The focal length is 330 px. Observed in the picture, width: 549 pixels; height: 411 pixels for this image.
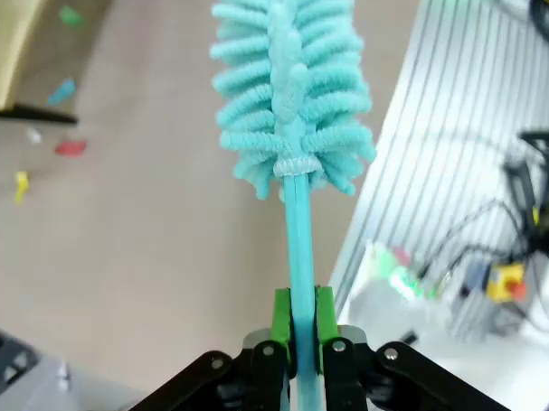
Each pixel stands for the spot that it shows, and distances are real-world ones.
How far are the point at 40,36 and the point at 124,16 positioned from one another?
5.70 inches

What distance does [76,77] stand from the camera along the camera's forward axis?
1.201ft

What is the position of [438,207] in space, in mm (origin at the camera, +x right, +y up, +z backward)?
(314, -2, -579)

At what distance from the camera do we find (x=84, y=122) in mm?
377

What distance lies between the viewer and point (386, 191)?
1.866ft

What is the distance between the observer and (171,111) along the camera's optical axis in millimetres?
386

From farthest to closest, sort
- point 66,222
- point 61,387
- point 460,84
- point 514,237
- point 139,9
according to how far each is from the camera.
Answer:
point 61,387 → point 514,237 → point 460,84 → point 66,222 → point 139,9

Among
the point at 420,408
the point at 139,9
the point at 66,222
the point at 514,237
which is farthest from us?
the point at 514,237

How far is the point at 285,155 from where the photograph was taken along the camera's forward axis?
11.5cm

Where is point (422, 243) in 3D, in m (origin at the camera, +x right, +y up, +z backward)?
(0.285, -0.072, -0.586)

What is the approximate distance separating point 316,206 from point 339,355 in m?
0.33

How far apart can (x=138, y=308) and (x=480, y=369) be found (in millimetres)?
451

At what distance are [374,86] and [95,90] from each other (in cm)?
36.8

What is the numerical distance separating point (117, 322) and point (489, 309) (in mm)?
772

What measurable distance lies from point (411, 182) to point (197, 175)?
1.267ft

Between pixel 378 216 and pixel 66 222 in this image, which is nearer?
pixel 66 222

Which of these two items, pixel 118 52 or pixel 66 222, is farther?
pixel 66 222

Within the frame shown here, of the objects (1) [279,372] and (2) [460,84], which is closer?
(1) [279,372]

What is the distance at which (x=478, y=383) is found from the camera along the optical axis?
274 millimetres

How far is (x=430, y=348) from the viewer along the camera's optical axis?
0.37m

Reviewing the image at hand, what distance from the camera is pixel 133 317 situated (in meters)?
0.43

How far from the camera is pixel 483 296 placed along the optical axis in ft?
2.03

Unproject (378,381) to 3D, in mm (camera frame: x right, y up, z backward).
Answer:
(33, -56, -91)
